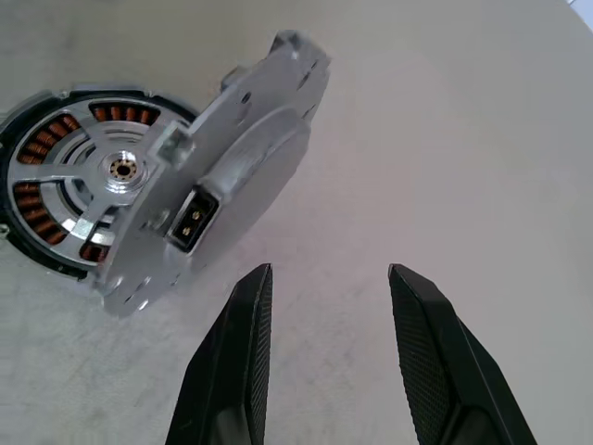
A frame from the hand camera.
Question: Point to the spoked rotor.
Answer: column 121, row 169

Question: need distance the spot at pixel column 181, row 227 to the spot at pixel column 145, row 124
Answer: Straight-line distance, the spot at pixel column 181, row 227 to the spot at pixel column 145, row 124: 8.3 cm.

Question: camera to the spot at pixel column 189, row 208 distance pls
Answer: The z-distance from the camera to the spot at pixel column 189, row 208 is 10.8 cm.

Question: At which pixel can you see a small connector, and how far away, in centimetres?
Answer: column 190, row 223, 10.9 cm

